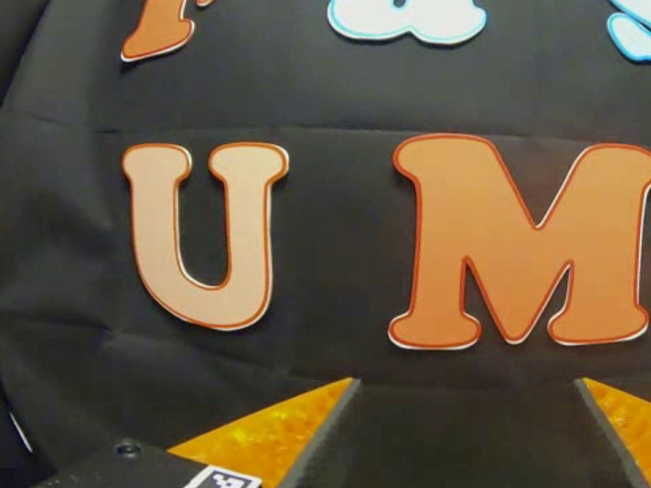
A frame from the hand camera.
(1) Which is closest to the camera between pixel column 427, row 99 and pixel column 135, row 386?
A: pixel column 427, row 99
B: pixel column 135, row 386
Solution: A: pixel column 427, row 99
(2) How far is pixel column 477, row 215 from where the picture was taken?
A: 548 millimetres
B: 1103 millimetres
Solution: A: 548 millimetres
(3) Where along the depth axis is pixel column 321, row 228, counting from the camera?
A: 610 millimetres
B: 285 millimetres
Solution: A: 610 millimetres
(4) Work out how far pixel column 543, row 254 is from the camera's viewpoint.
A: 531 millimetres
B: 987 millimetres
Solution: A: 531 millimetres
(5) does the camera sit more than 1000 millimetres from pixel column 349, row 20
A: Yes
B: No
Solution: B: No
